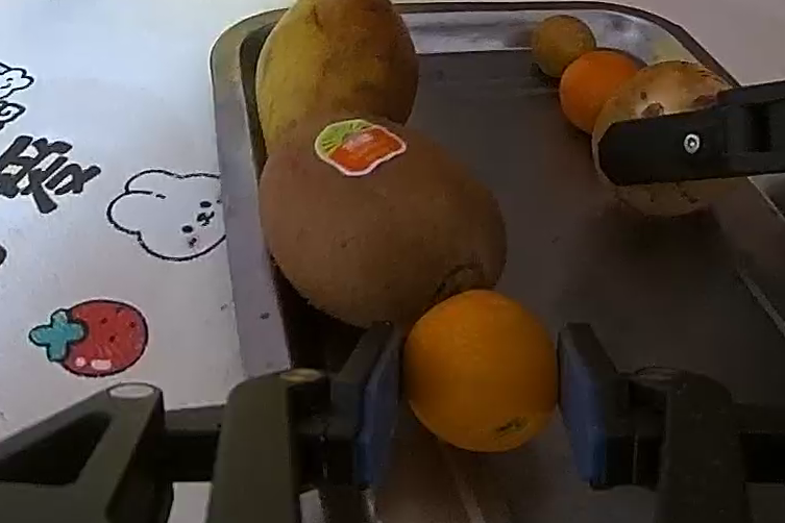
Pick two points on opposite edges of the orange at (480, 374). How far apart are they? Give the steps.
True size ≈ 3.1 cm
Opposite edges: (480, 290), (480, 451)
Size in pixels = 451 - 290 = 161 px
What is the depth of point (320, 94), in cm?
21.8
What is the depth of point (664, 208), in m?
0.234
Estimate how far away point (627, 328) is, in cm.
21.3
